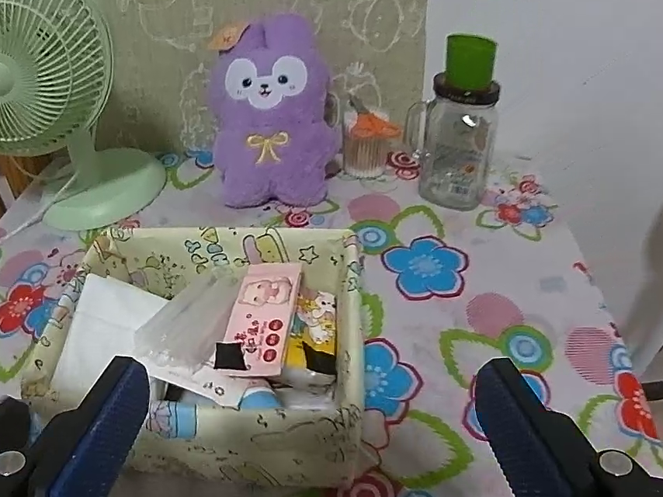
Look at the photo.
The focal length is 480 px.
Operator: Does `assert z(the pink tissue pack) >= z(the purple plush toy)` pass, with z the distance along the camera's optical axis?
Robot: No
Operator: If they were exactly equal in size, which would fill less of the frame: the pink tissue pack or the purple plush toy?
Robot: The purple plush toy
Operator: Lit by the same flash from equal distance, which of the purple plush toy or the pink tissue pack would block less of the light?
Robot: The pink tissue pack
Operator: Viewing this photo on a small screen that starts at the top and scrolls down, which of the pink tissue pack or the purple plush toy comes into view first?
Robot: The purple plush toy
